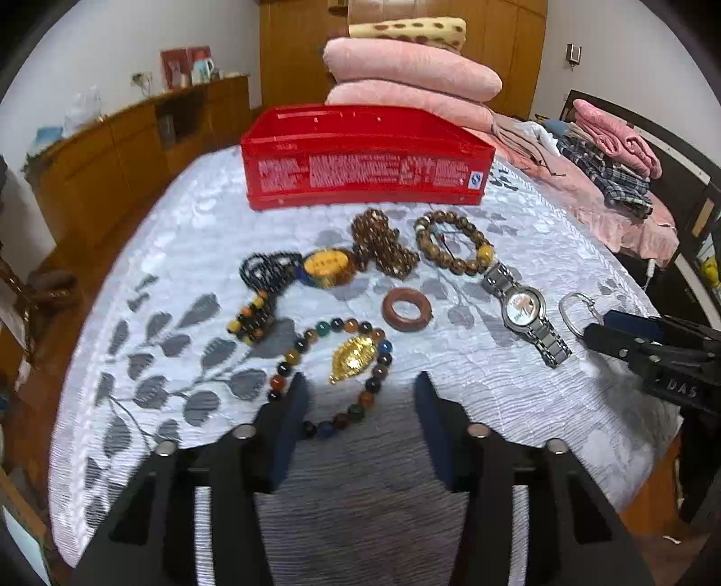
**Question:** Okay, how far behind the spot at pixel column 134, row 400 does the spot at pixel column 344, row 217 sit in inches? No need to be exact. Tell me briefly.
**Answer:** 5 in.

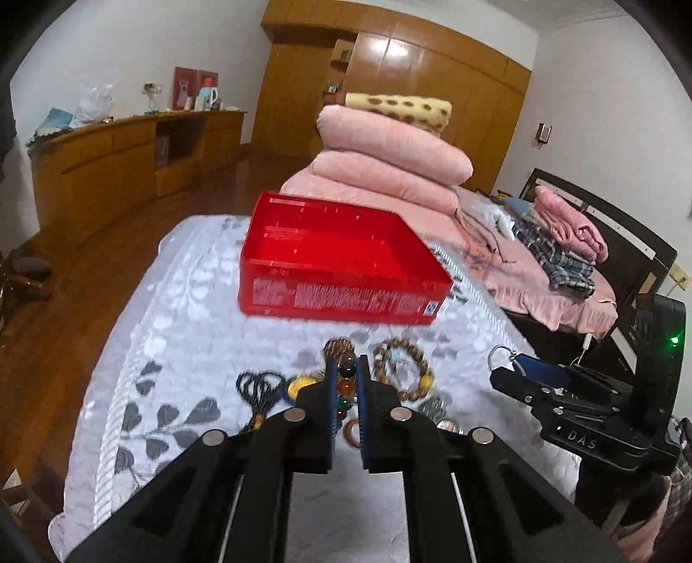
**Question:** Okay, how far behind the spot at pixel column 325, row 119 does the spot at pixel column 146, row 254 sit in inches? No need to be exact. Tell me briefly.
**Answer:** 7 in.

